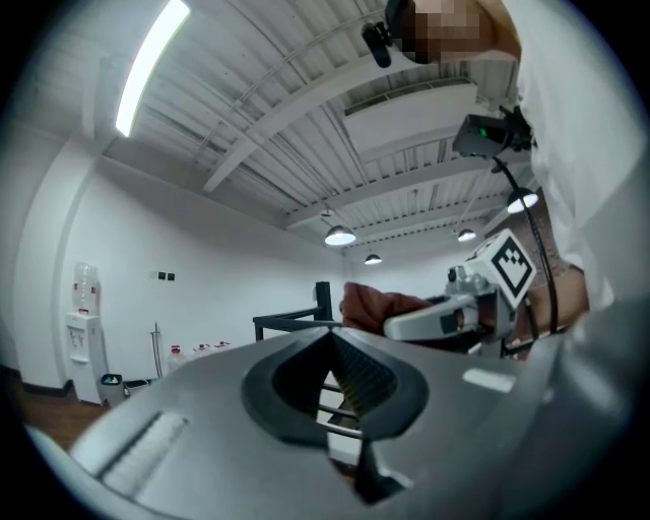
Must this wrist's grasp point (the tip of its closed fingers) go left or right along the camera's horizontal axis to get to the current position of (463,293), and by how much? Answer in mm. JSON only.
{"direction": "right", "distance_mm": 174}

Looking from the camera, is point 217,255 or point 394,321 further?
point 217,255

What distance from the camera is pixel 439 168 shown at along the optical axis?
187.8 cm

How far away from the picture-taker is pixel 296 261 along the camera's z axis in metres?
3.476

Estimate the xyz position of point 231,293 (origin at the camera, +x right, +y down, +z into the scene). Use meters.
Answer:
(-1.404, 0.558, 2.041)

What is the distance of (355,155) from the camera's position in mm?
1880

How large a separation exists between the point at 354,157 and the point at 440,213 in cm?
294.3

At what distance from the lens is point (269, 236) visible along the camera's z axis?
2.902 metres

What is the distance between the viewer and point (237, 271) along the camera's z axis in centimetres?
219.6

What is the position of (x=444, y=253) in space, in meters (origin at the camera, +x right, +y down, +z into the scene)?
(3.921, -0.078, 4.269)

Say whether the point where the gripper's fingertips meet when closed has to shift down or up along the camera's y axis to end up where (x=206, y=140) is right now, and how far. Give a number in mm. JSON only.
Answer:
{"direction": "up", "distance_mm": 1441}

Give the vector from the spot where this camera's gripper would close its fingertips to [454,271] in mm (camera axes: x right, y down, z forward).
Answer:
(182, -30, 74)

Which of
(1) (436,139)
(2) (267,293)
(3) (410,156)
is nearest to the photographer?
(1) (436,139)

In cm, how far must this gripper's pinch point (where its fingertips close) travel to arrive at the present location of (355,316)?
6.7

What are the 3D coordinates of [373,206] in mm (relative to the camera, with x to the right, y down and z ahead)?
(1102, -1124, 3304)

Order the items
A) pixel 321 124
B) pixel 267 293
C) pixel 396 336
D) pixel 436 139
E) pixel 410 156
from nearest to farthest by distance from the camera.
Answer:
pixel 396 336 → pixel 436 139 → pixel 321 124 → pixel 410 156 → pixel 267 293

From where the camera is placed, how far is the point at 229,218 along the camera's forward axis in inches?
85.83

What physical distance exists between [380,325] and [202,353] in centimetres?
226.0

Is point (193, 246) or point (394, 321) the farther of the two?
point (193, 246)

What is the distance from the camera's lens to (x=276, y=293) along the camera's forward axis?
9.227ft

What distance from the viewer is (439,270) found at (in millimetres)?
4270

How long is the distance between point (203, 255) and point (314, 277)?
269.4 cm

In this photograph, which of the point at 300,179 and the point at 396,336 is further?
the point at 300,179

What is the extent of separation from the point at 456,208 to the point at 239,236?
4.955 m

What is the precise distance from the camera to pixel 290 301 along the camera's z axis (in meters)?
3.091

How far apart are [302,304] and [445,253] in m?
4.705

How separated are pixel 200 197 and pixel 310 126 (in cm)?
179.0
